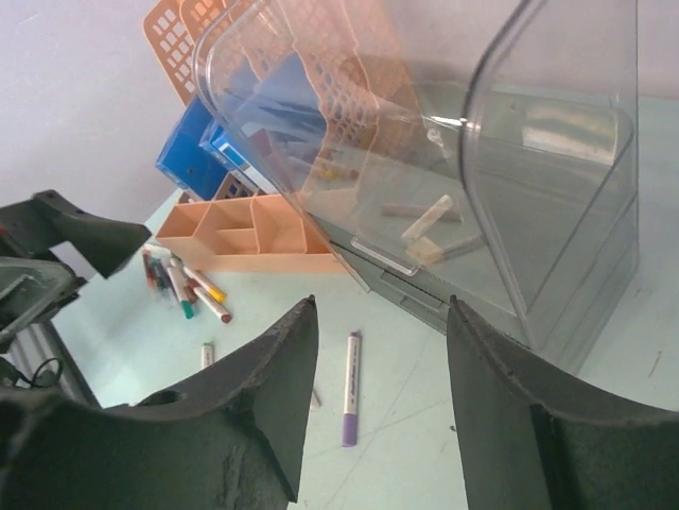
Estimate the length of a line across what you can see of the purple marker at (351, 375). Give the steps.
True span ≈ 12.0 cm
Endpoints: (349, 446), (353, 332)
Span in the image = √((353 − 349)² + (446 − 332)²) = 114 px
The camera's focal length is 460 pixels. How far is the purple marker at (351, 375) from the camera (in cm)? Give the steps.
Depth = focal length × true span ÷ span in the image = 460 × 12.0 ÷ 114 = 48.4 cm
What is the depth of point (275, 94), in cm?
37.0
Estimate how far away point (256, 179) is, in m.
0.59
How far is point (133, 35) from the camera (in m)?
0.83
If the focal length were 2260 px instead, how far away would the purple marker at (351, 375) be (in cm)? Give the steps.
Depth = focal length × true span ÷ span in the image = 2260 × 12.0 ÷ 114 = 237.9 cm
